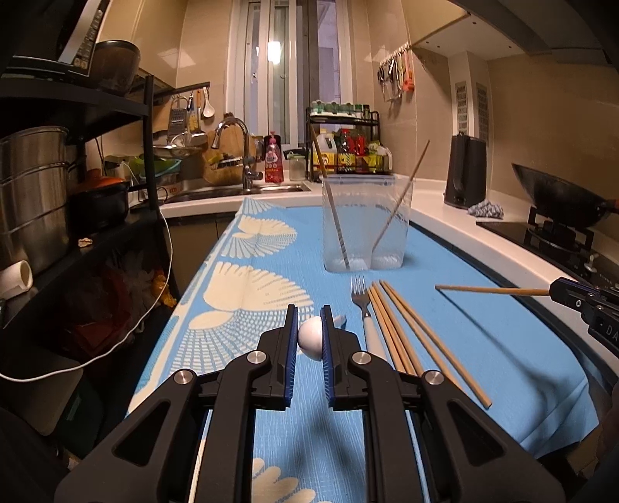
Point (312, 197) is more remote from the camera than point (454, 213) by 21.7 cm.
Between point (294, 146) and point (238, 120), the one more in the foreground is point (238, 120).
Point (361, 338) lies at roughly 24.9 cm from the camera.
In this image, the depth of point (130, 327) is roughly 56.6 cm.
